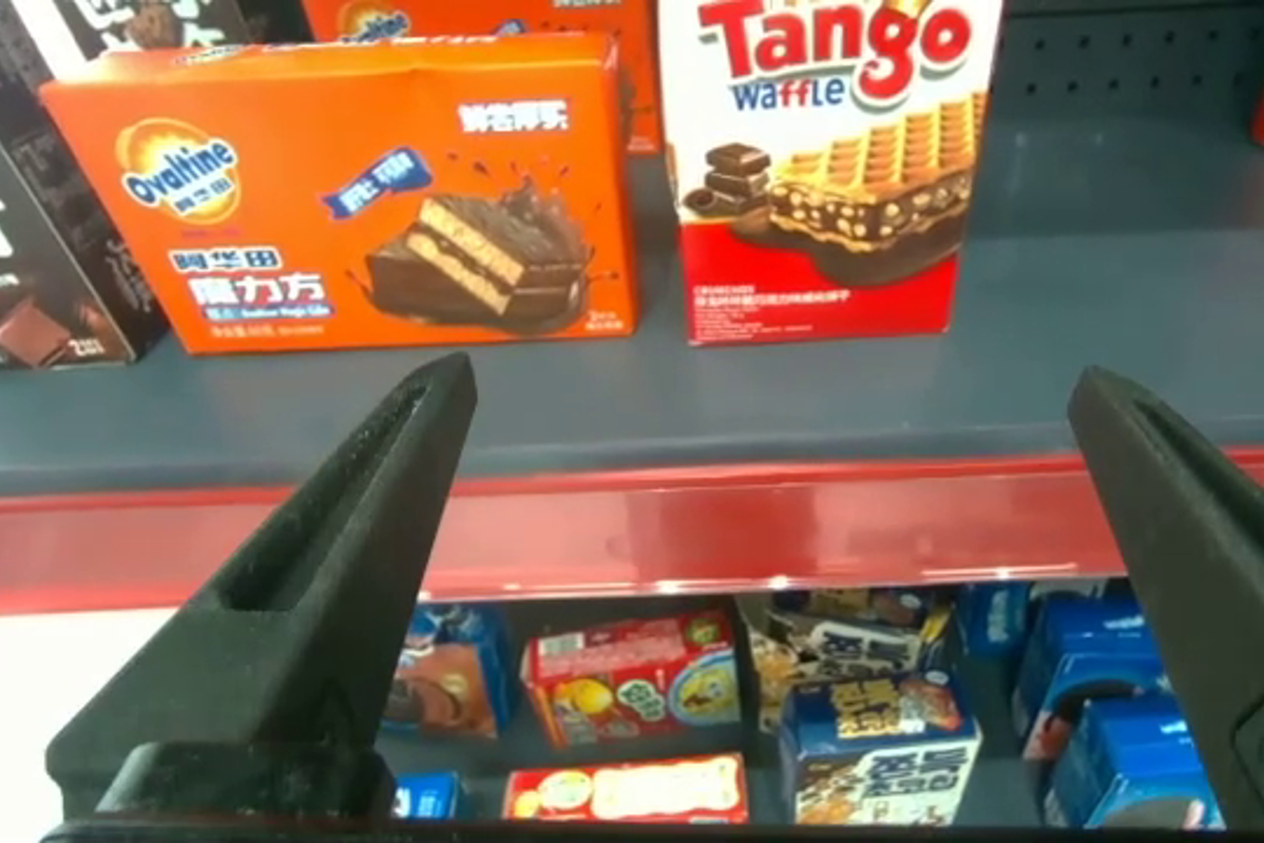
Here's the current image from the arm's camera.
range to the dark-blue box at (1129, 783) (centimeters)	45
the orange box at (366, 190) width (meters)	0.10
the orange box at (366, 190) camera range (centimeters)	25
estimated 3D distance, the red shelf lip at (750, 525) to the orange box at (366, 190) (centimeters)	17
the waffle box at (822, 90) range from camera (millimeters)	228
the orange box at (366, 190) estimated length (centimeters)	18
